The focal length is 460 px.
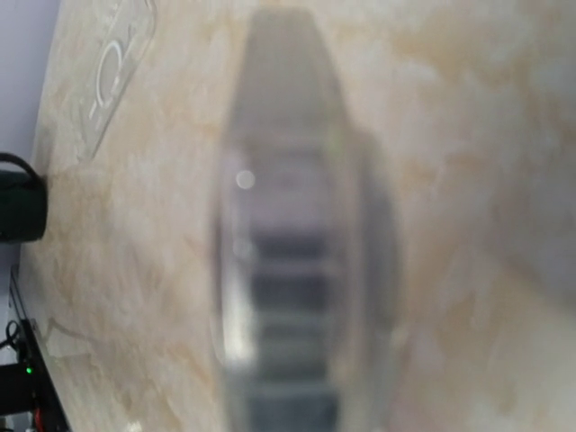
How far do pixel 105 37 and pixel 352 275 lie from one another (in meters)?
0.326

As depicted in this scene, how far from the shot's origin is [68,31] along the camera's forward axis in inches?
18.20

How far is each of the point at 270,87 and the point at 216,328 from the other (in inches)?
4.95

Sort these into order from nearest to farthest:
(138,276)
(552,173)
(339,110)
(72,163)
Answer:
(552,173) < (339,110) < (138,276) < (72,163)

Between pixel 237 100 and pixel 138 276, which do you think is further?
pixel 138 276

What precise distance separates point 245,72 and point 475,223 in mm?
135

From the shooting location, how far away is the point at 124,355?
1.072ft

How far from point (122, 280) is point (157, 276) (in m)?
0.058

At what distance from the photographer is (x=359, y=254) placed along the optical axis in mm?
163

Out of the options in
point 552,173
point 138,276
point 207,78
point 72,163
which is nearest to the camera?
point 552,173

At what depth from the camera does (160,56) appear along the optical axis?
0.291 metres

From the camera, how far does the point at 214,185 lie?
9.43 inches

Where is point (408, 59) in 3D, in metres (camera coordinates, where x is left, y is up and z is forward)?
(-0.044, 0.055, 0.154)

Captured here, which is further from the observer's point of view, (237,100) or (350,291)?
(237,100)

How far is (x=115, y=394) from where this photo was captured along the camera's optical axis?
1.123ft

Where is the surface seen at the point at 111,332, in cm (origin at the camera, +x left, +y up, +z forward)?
(13.7, -9.2, 34.6)

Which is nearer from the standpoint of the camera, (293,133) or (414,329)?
(414,329)

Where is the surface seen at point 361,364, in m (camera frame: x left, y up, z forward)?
(-0.028, -0.052, 0.157)

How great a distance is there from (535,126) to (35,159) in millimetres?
581

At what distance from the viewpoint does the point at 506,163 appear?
129 mm

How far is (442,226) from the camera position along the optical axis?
5.70 inches

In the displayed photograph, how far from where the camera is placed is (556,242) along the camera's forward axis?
118 millimetres

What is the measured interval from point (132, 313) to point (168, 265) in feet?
0.222
